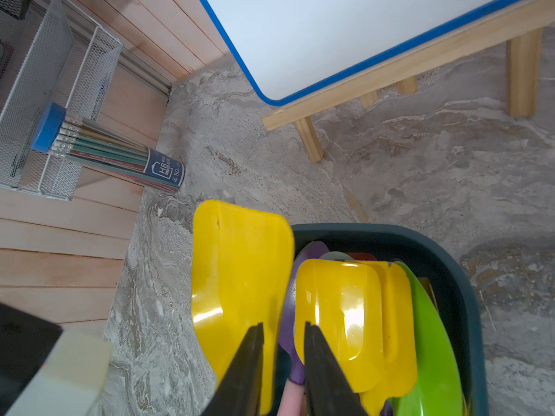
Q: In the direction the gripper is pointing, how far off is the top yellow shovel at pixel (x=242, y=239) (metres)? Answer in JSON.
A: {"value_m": 0.044}
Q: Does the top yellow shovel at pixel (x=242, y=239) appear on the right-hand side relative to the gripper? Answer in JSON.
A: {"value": false}
